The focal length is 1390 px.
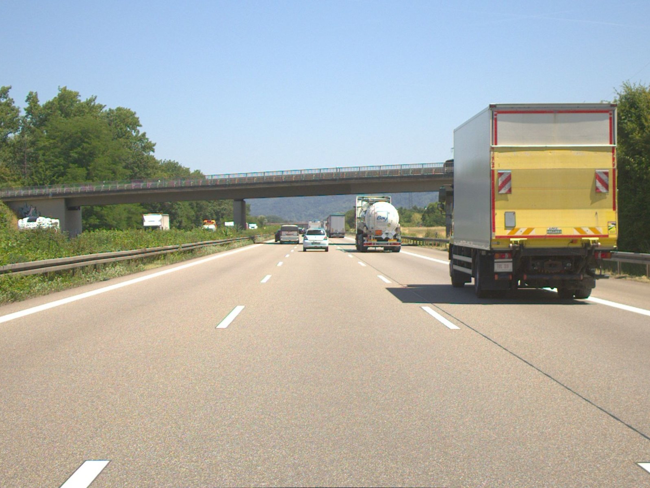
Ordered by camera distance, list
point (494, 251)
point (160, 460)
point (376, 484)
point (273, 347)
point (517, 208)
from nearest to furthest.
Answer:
point (376, 484)
point (160, 460)
point (273, 347)
point (517, 208)
point (494, 251)

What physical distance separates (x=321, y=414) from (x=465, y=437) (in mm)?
1548

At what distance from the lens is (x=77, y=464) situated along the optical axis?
29.2 feet

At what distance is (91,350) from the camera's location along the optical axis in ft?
55.5

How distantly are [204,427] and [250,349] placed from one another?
21.7 ft

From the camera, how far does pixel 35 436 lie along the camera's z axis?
9.91 meters

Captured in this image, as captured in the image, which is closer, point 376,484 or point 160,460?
point 376,484

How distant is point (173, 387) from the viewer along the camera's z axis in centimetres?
1308

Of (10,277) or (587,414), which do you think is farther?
(10,277)

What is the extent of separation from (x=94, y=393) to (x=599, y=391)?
15.3 feet

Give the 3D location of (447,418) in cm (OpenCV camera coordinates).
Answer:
(98, 138, 1109)

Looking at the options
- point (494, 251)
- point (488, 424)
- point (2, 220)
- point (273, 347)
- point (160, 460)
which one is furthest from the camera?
point (2, 220)

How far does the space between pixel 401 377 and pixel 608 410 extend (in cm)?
295

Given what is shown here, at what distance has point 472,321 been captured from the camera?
73.1 ft

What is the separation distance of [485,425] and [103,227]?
41746 mm

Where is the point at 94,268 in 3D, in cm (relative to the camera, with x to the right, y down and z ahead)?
(-681, 71, 4113)

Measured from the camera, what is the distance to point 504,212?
2654 centimetres

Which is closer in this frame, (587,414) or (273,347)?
(587,414)

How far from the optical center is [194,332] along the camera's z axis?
1956 cm

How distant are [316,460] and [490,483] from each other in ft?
4.18

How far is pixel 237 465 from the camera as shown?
8851mm

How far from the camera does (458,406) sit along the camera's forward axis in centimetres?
1177

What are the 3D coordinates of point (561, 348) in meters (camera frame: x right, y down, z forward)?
(2.99, 1.31, 17.61)
